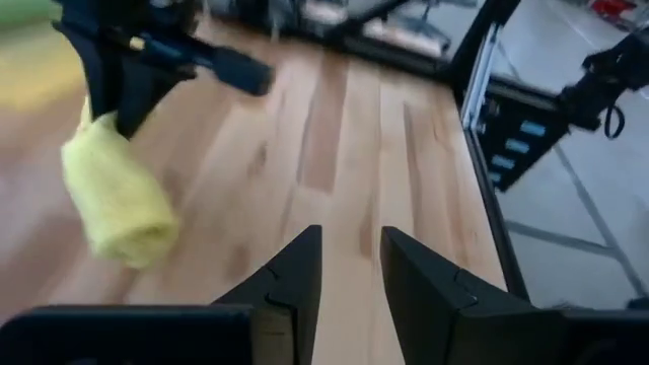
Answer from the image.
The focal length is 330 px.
Depth estimate for the spot at pixel (46,51), please. I need it in cm. 36.3 cm.
Find the distance between the spot at pixel (145,276) and the camera. I need it in cm. 23.7 cm.
Give me the depth of the spot at pixel (147,140). I need it in cm. 32.0 cm.
